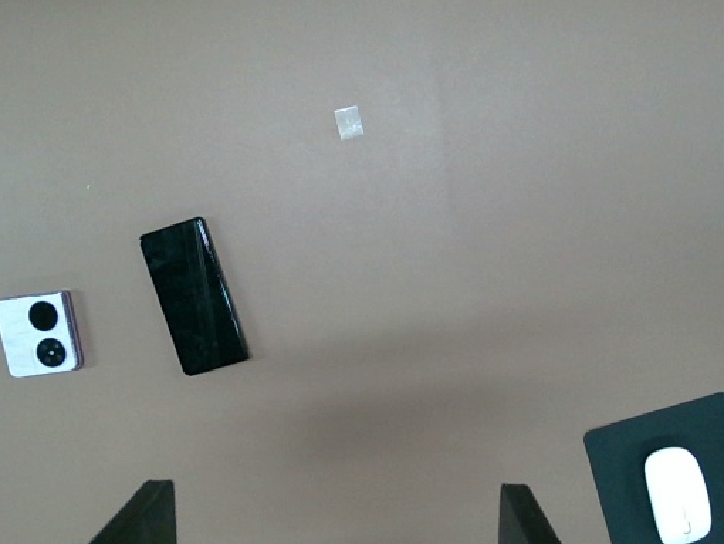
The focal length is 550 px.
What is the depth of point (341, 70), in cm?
54.7
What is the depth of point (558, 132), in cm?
55.0
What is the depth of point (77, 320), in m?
0.59
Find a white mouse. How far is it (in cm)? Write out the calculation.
Location: (679, 500)
Endpoints: (667, 447), (689, 543)
Size in pixels = sqrt((689 - 667)^2 + (543 - 447)^2) = 98 px
Physical size: about 10.8 cm
Distance from the camera = focal length * physical size / size in pixels = 550 * 10.8 / 98 = 60.6 cm
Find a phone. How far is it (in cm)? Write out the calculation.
Location: (181, 259)
Endpoints: (170, 227), (218, 366)
Size in pixels = sqrt((218 - 170)^2 + (366 - 227)^2) = 147 px
Physical size: about 15.3 cm
Distance from the camera = focal length * physical size / size in pixels = 550 * 15.3 / 147 = 57.2 cm
